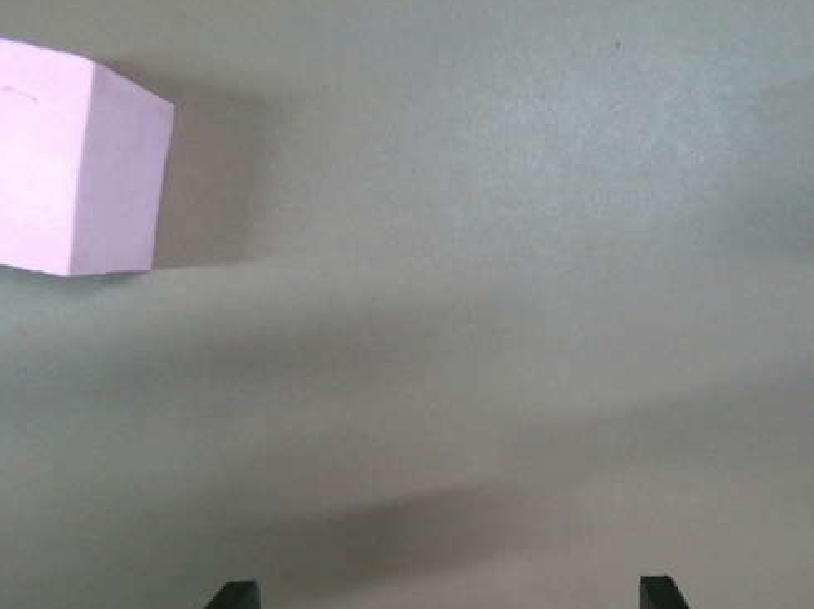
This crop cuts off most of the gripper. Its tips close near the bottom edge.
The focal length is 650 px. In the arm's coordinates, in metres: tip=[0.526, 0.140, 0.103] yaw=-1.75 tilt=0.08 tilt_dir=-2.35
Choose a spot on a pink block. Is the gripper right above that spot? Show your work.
Pink block: at (65, 141)
Spot straight below the gripper: (450, 455)
Offset right in the picture ≈ -0.109 m
Offset up in the picture ≈ 0.117 m
Picture right, in the arm's axes = (cos(yaw), sin(yaw)) = (cos(-1.75), sin(-1.75)) = (-0.178, -0.984)
Picture up, in the arm's axes = (-sin(yaw), cos(yaw)) = (0.984, -0.178)
Move = offset right × picture right + offset up × picture up = -0.109 × (-0.178, -0.984) + 0.117 × (0.984, -0.178) = (0.135, 0.086) m
Goal = tip + move = (0.526, 0.140) + (0.135, 0.086) = (0.661, 0.226) m
Distance to move = √(0.135² + 0.086²) = 0.160 m
Lined up (within 0.02 m)? 0.160 ≥ 0.02, so no
